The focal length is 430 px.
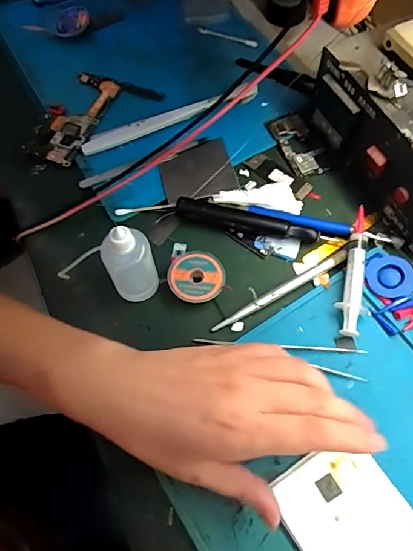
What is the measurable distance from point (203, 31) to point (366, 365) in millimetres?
399

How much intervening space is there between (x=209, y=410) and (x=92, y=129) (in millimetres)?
315

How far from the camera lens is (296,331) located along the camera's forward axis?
1.106 ft

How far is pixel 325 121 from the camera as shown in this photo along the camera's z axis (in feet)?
1.263

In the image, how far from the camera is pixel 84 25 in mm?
483

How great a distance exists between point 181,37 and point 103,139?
0.558ft

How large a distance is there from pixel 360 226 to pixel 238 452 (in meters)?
0.215

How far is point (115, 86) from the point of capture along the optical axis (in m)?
0.453

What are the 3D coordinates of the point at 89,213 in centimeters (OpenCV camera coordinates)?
(-10.5, -5.6, 38.5)

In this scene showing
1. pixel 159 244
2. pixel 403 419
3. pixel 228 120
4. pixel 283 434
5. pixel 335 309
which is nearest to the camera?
pixel 283 434

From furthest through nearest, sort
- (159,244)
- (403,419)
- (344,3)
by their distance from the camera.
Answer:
(159,244)
(403,419)
(344,3)

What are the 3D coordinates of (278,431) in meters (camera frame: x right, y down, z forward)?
(0.041, 0.088, 0.242)

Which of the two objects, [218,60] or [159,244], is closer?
[159,244]

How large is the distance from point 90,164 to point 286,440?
307 millimetres

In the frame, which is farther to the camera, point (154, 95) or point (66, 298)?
point (154, 95)

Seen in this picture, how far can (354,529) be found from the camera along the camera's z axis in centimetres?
27.4

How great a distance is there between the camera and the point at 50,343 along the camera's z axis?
278 mm

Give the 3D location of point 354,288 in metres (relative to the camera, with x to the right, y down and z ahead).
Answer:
(0.115, 0.010, 0.333)

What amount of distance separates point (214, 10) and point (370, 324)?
0.405 m

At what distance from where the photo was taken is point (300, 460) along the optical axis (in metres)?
0.293

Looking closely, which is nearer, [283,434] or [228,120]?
[283,434]

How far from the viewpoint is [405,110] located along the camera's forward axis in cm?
32.1

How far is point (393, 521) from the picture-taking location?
275 mm
